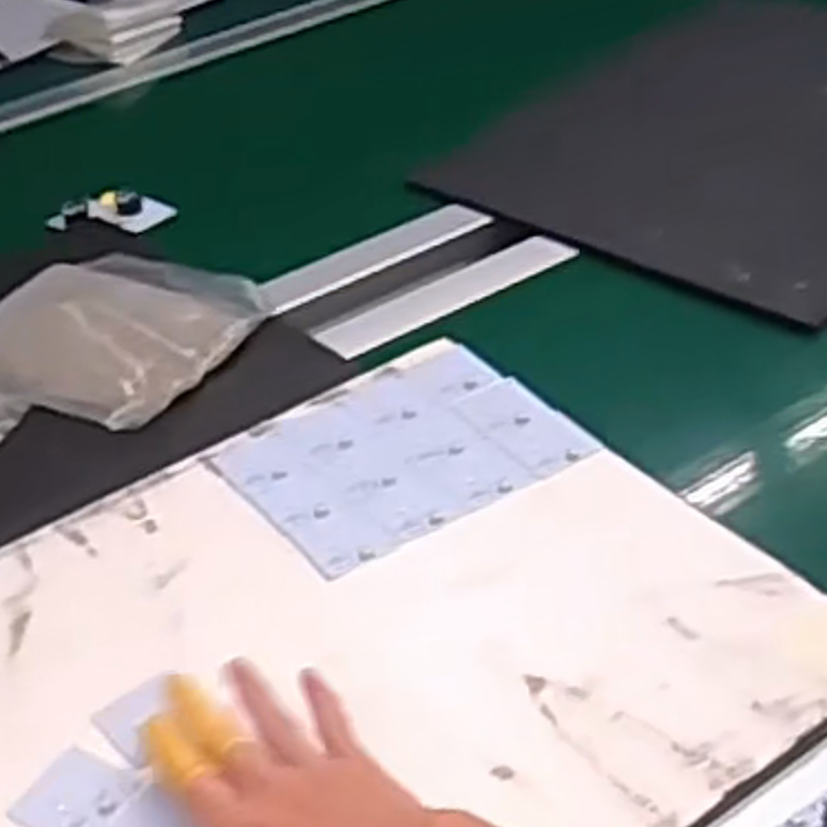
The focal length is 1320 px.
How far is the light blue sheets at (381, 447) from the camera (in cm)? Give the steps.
Endpoints: (211, 462), (600, 445)
Physical size ≈ 23.1 cm
Size in the image = √((600 - 211)² + (462 - 445)²) = 389 px
Distance = focal length · physical size / size in the image = 1320 · 23.1 / 389 = 78.4 cm
